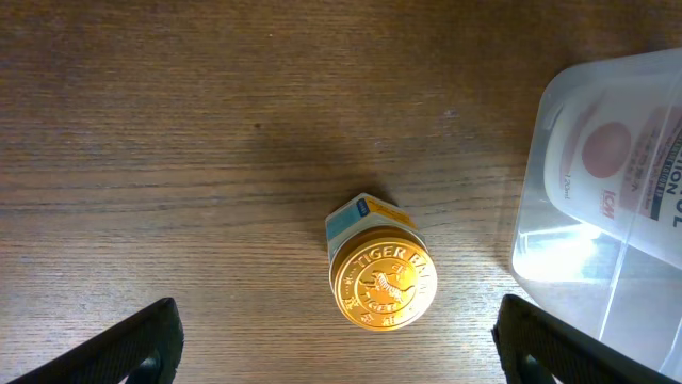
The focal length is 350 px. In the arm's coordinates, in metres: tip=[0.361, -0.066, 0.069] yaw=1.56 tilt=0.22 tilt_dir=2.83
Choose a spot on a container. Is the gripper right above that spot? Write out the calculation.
Container: pixel (382, 270)
Where the gripper would land: (334, 263)
Error right in the image ≈ 0.017 m
Error up in the image ≈ -0.002 m
Image right, in the arm's axes = (cos(yaw), sin(yaw)) = (cos(1.56), sin(1.56)) = (0.011, 1.000)
Image up, in the arm's axes = (-sin(yaw), cos(yaw)) = (-1.000, 0.011)
Move = error right × image right + error up × image up = 0.017 × (0.011, 1.000) + (-0.002) × (-1.000, 0.011) = (0.002, 0.017) m
Goal = tip + move = (0.361, -0.066) + (0.002, 0.017) = (0.363, -0.049) m
Length of the move = √(0.002² + 0.017²) = 0.017 m
Lined up (within 0.02 m)? 0.017 < 0.02, so yes
